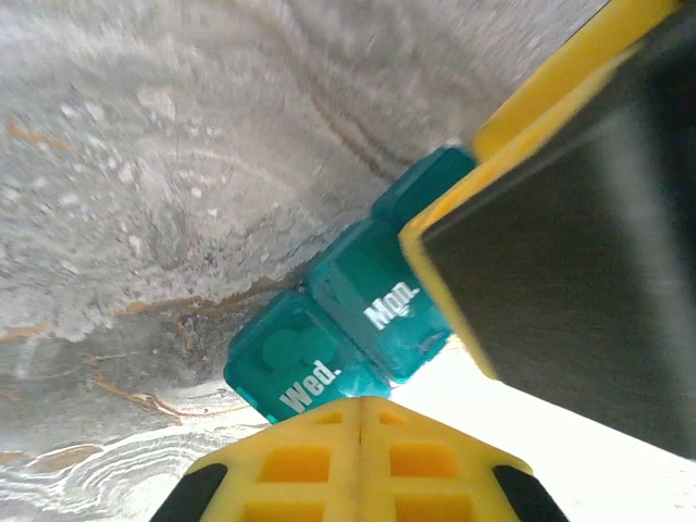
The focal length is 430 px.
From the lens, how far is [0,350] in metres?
0.108

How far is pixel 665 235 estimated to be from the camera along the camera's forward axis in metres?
0.048

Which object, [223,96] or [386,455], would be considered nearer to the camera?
[386,455]

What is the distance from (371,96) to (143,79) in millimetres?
65

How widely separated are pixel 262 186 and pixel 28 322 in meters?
0.071

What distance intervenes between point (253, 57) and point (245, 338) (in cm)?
7.9

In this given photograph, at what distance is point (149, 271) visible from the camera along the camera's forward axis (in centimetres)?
11.7

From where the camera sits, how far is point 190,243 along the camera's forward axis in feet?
0.392

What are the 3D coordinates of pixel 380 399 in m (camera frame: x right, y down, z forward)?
(0.005, 0.028, 0.087)

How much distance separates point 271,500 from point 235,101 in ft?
0.338

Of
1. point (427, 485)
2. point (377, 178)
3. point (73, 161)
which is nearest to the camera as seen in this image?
point (427, 485)

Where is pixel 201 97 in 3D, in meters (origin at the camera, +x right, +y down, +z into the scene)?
(-0.042, -0.046, 0.118)

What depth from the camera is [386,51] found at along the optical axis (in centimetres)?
13.2

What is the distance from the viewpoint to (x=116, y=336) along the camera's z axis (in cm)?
11.6

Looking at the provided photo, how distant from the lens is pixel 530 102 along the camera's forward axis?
118 millimetres

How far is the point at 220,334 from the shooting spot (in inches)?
4.85

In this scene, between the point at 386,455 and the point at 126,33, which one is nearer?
the point at 386,455

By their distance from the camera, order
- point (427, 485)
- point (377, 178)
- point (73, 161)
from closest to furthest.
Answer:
point (427, 485) → point (73, 161) → point (377, 178)

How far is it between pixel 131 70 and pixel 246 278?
6.4 centimetres

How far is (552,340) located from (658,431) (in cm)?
2.1

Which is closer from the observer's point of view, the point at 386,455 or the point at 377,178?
the point at 386,455

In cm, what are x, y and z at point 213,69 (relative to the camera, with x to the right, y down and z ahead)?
(-3.9, -5.4, 11.8)

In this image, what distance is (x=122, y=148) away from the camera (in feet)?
0.371
